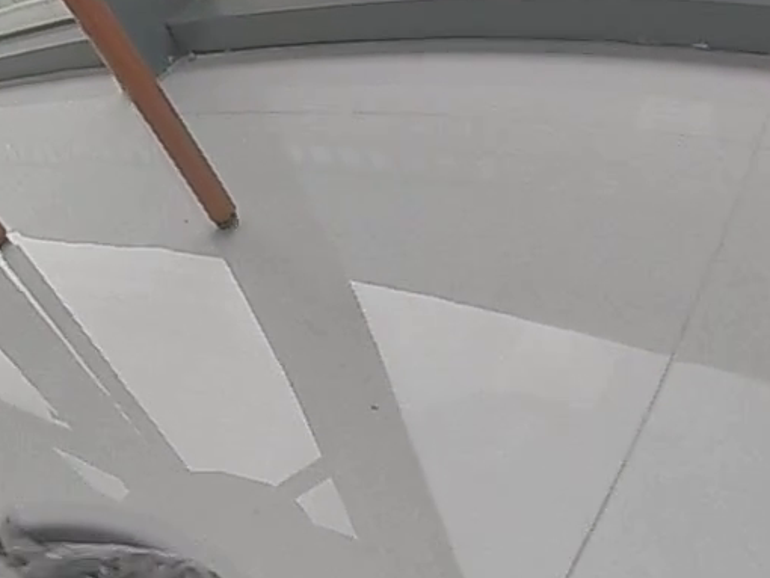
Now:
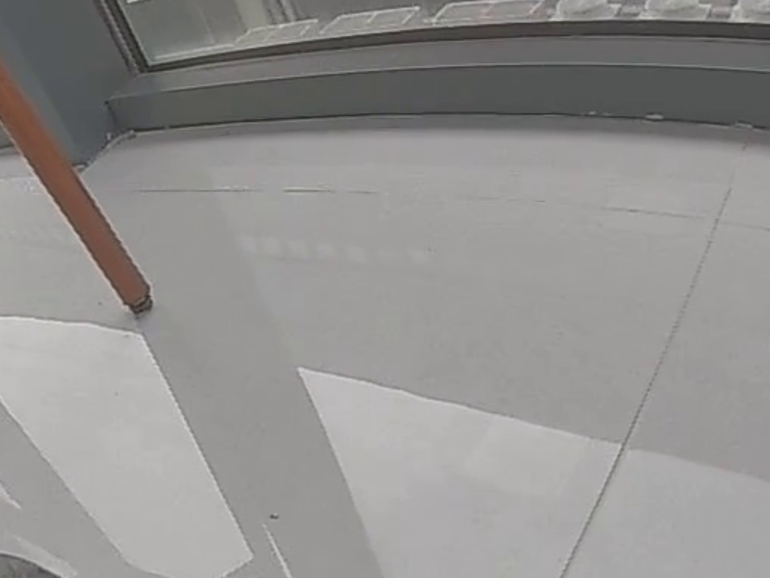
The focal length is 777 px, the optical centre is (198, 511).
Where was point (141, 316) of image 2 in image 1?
[225, 232]
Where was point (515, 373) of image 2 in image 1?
[581, 281]
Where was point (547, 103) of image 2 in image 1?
[598, 30]
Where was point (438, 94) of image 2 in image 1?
[494, 19]
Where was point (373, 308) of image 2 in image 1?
[448, 223]
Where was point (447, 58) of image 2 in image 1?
out of view
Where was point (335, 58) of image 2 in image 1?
out of view
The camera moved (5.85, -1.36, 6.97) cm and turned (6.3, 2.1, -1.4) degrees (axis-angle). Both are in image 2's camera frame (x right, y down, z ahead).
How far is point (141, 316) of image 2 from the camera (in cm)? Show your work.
Same point in image 1: (225, 232)
Lens distortion: too large to triangulate
Estimated depth ≈ 68.8 cm
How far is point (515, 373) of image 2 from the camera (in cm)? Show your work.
Same point in image 1: (581, 281)
Lens distortion: too large to triangulate
Estimated depth ≈ 46.4 cm
